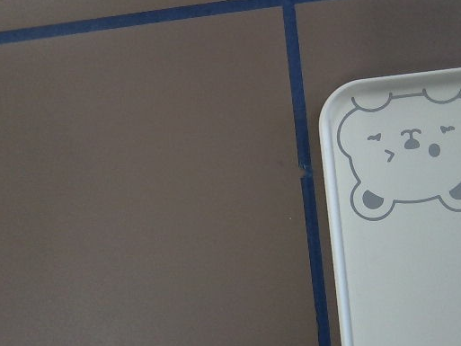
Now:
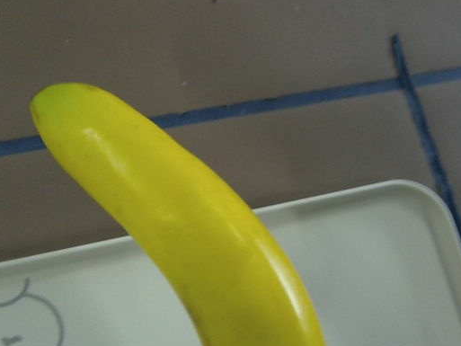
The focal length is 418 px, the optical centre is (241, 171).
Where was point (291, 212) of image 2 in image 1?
out of view
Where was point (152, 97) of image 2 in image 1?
out of view
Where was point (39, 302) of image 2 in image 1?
out of view
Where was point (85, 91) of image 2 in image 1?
out of view
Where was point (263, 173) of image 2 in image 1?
out of view
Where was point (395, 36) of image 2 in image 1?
out of view
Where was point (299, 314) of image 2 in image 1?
out of view
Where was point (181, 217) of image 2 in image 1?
out of view
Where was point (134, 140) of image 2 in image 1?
out of view
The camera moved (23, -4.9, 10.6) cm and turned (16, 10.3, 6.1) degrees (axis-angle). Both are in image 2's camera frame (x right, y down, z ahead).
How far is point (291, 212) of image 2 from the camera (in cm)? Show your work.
Same point in image 1: out of view, so can't triangulate
Estimated depth ≈ 27.1 cm
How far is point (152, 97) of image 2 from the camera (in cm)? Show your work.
Same point in image 1: out of view, so can't triangulate
Estimated depth ≈ 28.0 cm
